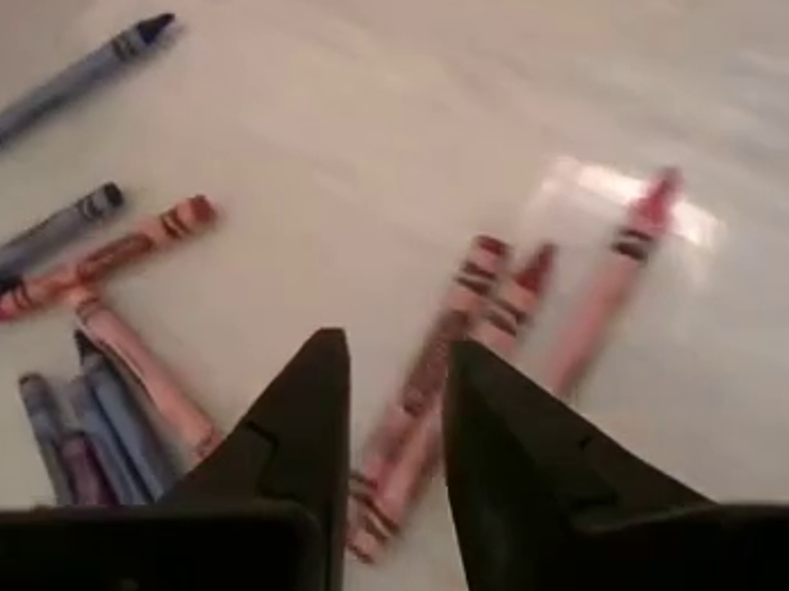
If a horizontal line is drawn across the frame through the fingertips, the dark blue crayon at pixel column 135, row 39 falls above it.
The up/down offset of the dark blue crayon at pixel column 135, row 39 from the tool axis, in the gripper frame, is 3.1 centimeters up.
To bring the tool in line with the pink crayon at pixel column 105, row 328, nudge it left.
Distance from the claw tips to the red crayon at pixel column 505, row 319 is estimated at 8.9 centimeters.
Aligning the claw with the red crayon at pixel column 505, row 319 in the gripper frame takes 3.7 centimeters right and 3.0 centimeters down.
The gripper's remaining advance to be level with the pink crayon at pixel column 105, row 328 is 11.6 centimeters.
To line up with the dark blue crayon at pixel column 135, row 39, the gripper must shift left.
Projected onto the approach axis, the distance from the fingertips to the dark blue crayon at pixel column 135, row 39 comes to 18.7 centimeters.
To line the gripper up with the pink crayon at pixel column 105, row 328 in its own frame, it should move 8.1 centimeters left and 5.3 centimeters down.
